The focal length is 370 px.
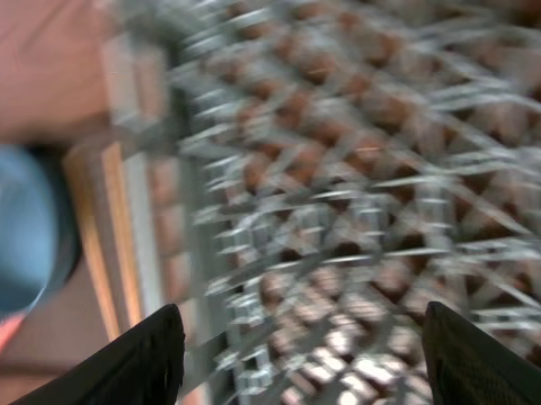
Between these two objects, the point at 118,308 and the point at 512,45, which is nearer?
the point at 512,45

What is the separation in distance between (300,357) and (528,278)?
20.0 cm

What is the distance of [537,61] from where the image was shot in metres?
0.240

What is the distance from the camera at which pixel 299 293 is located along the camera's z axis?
1.085 ft

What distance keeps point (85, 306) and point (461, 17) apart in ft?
1.615

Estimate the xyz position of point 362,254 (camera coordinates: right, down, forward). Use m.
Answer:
(0.076, 0.043, 0.296)

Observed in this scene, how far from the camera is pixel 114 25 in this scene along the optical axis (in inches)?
11.65

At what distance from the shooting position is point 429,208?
0.270 metres

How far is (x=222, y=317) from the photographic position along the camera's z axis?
34.3 centimetres

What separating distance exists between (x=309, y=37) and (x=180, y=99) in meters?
0.131

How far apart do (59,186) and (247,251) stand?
25.7 cm

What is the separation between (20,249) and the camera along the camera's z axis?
50.8 centimetres

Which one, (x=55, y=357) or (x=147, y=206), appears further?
(x=55, y=357)

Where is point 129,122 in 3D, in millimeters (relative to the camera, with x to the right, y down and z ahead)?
(-109, -63, 292)

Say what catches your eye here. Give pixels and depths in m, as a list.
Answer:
- grey dishwasher rack (390, 203): 0.285 m

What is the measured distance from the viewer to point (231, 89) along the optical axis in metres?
0.346

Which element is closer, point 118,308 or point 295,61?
point 295,61

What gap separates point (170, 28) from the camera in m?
0.348
